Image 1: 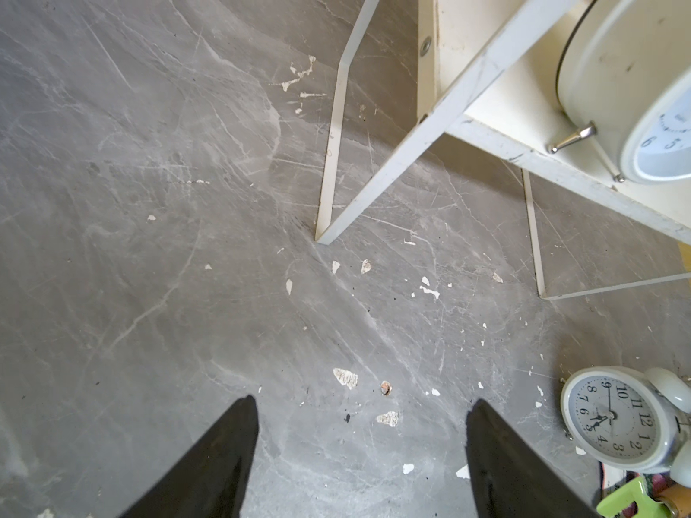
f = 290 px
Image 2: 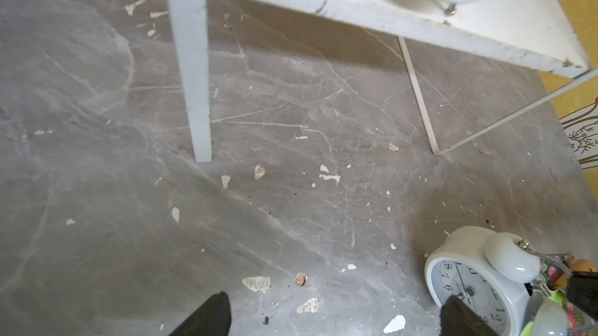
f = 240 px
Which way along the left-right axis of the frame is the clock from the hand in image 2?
right
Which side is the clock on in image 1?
right
